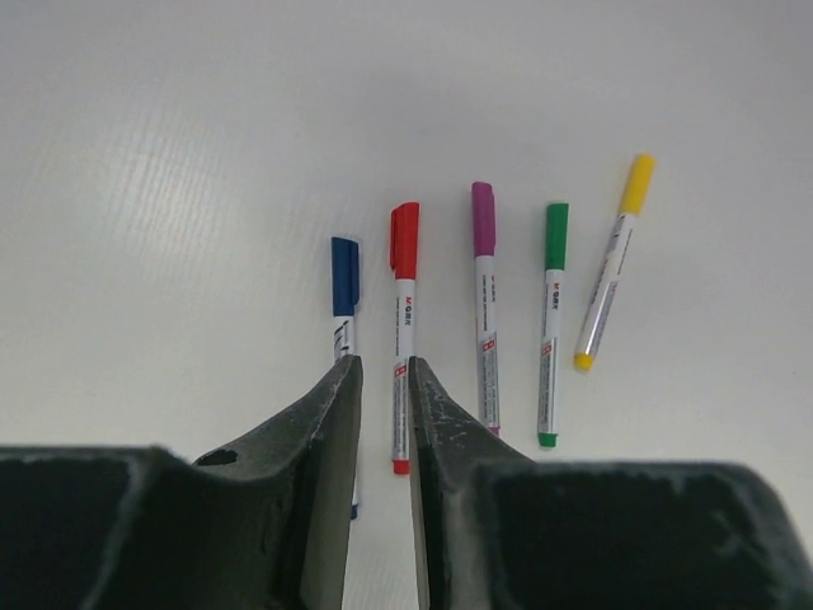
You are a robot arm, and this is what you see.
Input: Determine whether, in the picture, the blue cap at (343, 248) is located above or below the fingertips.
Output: above
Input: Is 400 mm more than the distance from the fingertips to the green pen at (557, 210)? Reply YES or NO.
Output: YES
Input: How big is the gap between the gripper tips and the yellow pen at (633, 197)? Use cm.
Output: 22.8
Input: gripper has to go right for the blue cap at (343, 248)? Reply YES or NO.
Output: NO
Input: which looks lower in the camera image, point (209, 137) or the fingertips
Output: the fingertips
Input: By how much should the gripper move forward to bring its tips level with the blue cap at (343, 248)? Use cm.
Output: 10.5
